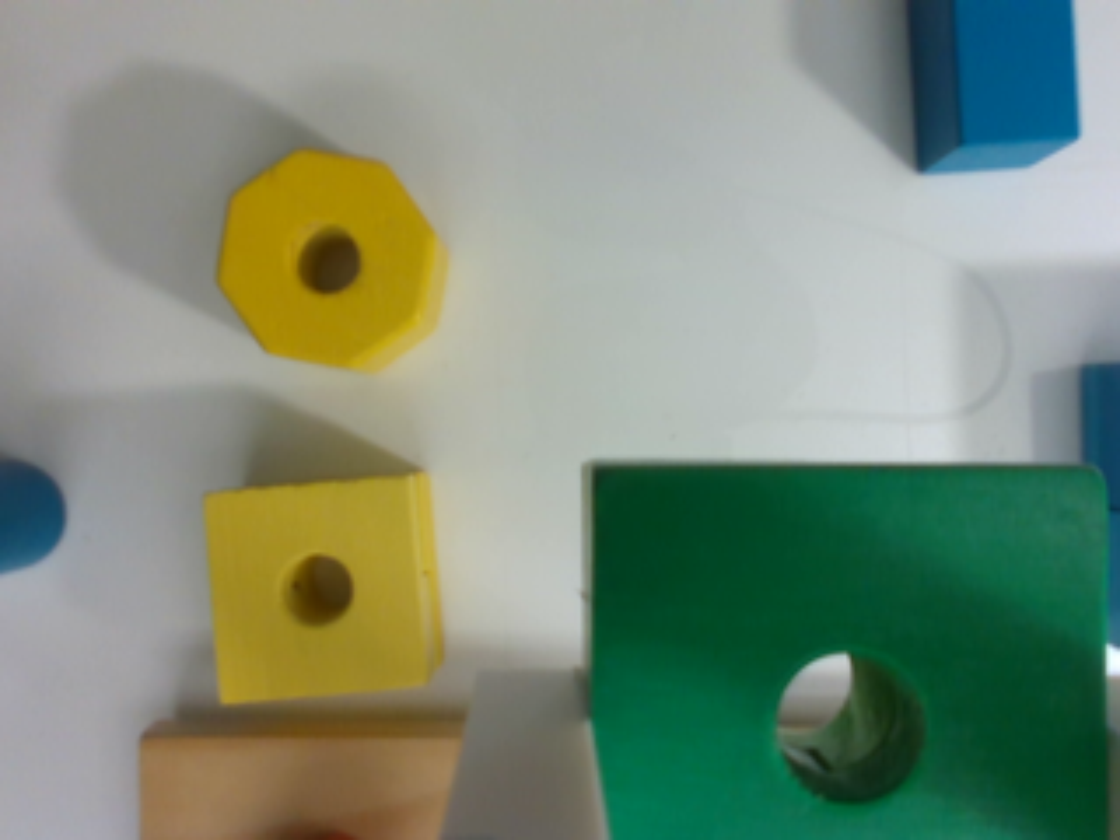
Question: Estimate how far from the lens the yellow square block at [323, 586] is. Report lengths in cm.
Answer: 28.2cm

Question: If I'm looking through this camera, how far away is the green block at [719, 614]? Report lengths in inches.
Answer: 2.2in

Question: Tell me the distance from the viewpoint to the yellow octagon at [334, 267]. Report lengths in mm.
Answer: 279mm

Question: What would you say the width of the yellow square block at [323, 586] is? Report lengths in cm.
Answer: 5.2cm

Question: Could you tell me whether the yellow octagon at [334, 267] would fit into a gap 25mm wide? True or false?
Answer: False

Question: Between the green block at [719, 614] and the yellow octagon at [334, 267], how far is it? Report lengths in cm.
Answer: 23.7cm

